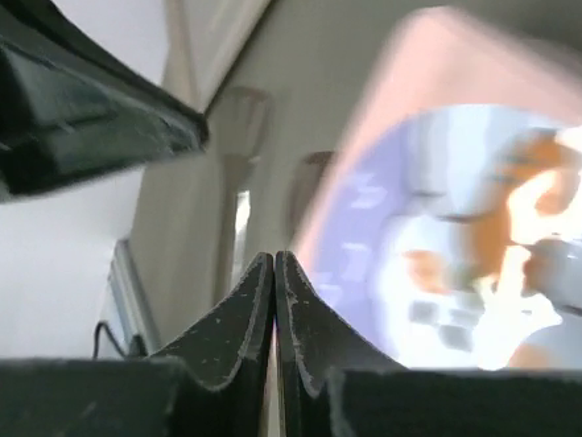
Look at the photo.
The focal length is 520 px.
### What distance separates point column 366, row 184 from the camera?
~8.0in.

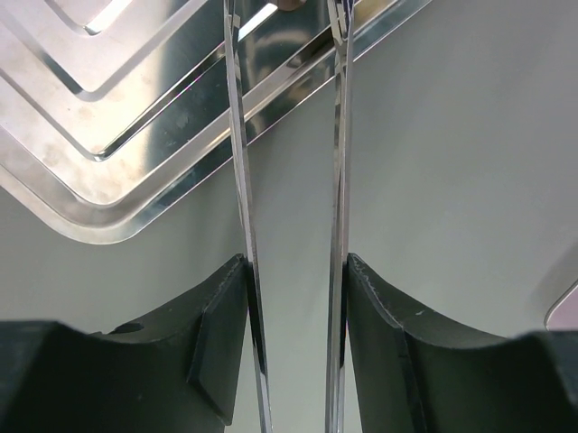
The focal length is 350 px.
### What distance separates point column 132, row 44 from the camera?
~6.7in.

